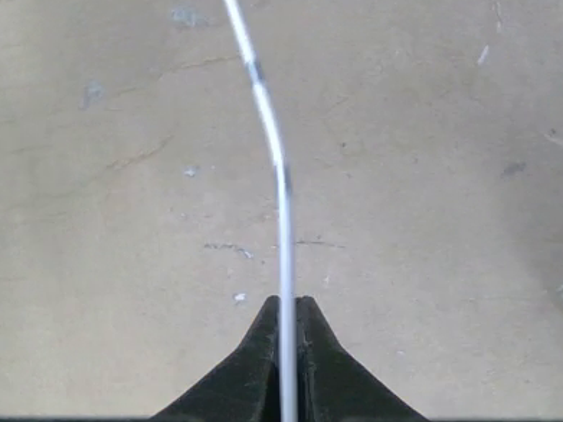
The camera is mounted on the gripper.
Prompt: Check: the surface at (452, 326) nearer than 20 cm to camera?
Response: no

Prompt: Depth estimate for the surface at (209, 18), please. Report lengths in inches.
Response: around 13.3 in

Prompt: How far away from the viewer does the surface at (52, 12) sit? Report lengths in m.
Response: around 0.385 m

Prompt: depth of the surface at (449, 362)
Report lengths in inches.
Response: around 10.1 in

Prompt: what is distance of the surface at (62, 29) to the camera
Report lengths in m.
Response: around 0.379 m

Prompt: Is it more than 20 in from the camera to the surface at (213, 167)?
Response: no

